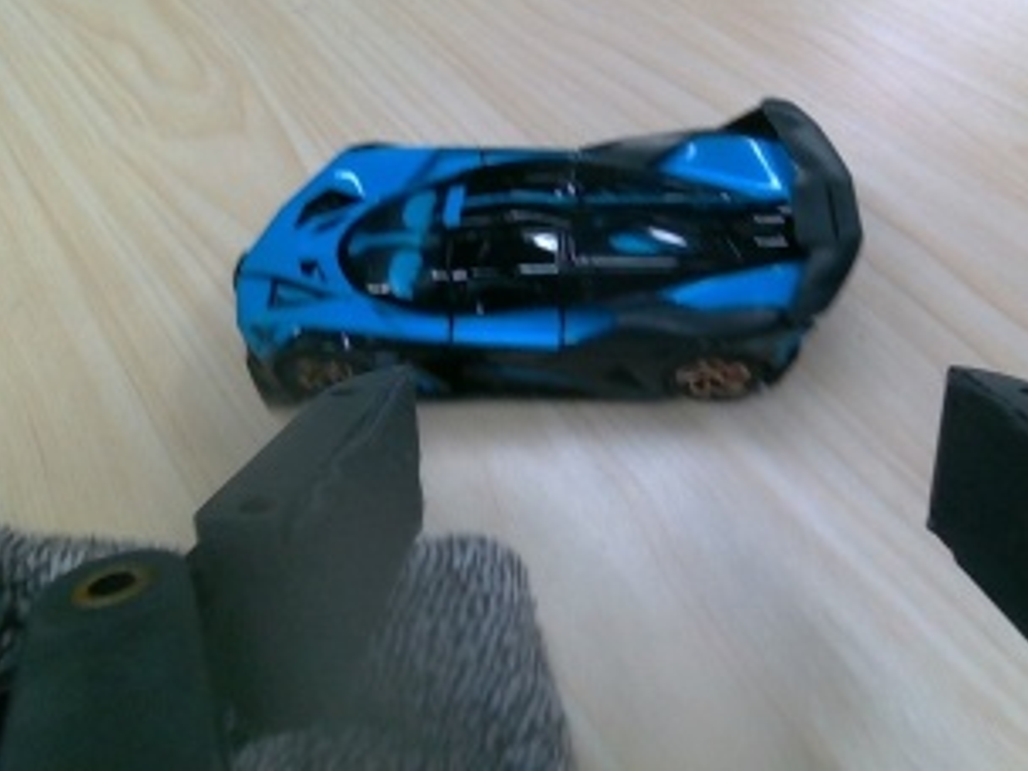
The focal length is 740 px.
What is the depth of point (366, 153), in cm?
19.5
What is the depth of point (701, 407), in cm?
17.4
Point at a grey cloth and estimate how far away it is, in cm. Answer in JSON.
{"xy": [458, 711], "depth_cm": 12.8}
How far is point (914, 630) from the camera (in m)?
0.144
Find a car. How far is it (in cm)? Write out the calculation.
Location: (623, 268)
Edges: (239, 305), (861, 236)
Span in pixels = √((861 − 239)² + (305 − 236)²) = 626 px
True span ≈ 14.5 cm
Distance = focal length × true span ÷ span in pixels = 740 × 14.5 ÷ 626 = 17.1 cm
